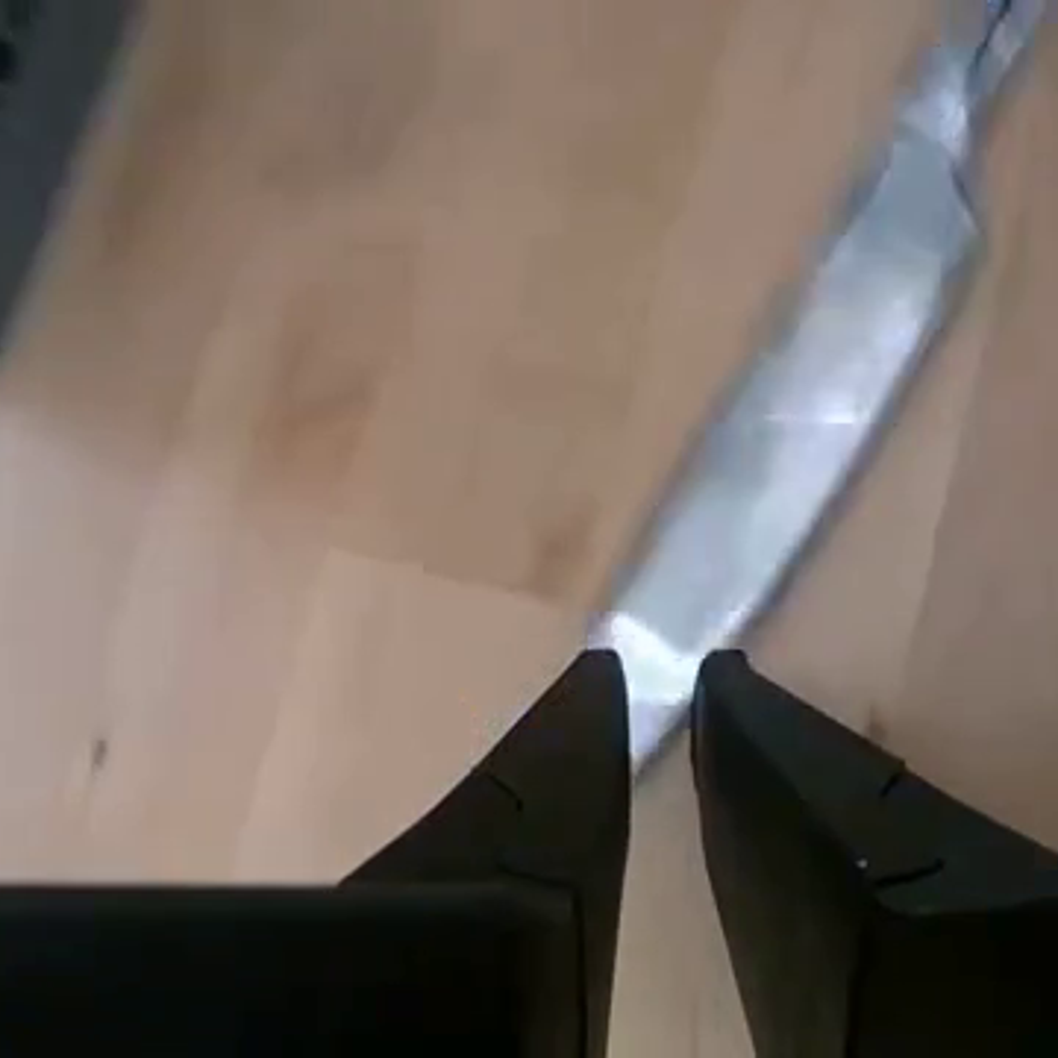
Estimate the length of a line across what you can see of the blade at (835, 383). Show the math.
True size: about 2.2 cm
Opposite edges: (763, 341), (893, 416)
Size in the image = sqrt((893 - 763)^2 + (416 - 341)^2) = 150 px
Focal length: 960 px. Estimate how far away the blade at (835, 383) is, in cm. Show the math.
Depth = focal length * true size / size in the image = 960 * 2.2 / 150 = 14.1 cm
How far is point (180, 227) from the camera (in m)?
0.202
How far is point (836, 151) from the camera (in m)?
0.138
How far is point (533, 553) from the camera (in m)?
0.145
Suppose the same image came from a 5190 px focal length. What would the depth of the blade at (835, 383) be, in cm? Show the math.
Depth = focal length * true size / size in the image = 5190 * 2.2 / 150 = 76.1 cm
